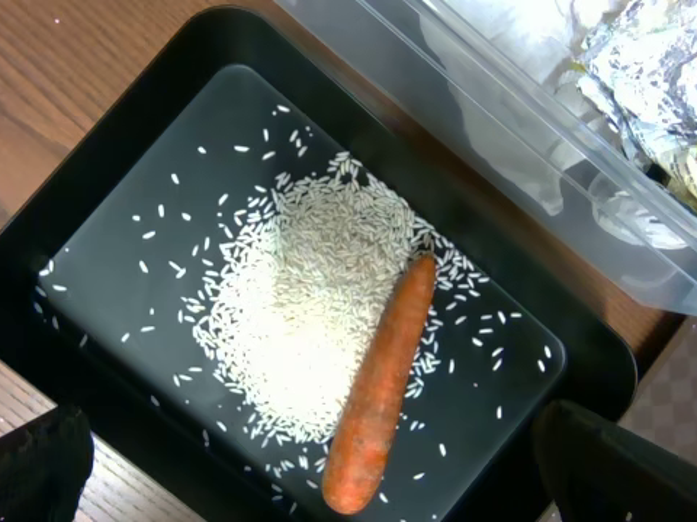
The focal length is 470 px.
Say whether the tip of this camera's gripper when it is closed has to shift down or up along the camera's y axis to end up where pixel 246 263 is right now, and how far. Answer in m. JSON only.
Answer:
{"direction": "up", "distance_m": 0.033}

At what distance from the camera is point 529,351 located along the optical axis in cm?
26.6

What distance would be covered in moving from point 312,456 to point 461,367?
0.09 meters

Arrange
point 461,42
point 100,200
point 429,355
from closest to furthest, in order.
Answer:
point 461,42 → point 100,200 → point 429,355

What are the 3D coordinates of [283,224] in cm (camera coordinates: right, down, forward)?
(-3.4, -1.9, 24.3)

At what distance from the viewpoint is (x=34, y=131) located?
0.23m

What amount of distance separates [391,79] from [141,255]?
153 mm

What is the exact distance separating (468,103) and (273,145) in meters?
0.10

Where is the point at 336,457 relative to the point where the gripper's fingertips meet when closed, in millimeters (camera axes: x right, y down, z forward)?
(3, 61, 133)

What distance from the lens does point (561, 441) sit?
92 millimetres

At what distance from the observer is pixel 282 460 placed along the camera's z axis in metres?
0.24

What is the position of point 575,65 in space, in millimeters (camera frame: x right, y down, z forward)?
(100, -87, 217)

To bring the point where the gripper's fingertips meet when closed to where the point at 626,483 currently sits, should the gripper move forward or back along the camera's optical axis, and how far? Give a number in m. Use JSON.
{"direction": "back", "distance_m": 0.021}

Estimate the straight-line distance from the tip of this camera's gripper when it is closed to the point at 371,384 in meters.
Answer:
0.14

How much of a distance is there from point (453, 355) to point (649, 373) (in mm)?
115

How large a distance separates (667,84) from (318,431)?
0.749ft

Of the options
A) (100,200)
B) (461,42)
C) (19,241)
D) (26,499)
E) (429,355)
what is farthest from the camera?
(429,355)

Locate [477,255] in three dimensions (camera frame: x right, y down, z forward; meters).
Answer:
(0.068, -0.003, 0.258)

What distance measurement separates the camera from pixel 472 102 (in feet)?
0.64

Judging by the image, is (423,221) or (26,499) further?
(423,221)

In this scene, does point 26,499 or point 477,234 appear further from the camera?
point 477,234

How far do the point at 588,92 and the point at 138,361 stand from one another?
24.6 centimetres

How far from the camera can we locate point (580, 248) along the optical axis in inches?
10.39

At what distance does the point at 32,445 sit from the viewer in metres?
0.07

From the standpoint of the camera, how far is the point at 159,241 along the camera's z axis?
233mm

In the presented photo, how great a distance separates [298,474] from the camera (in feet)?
0.81
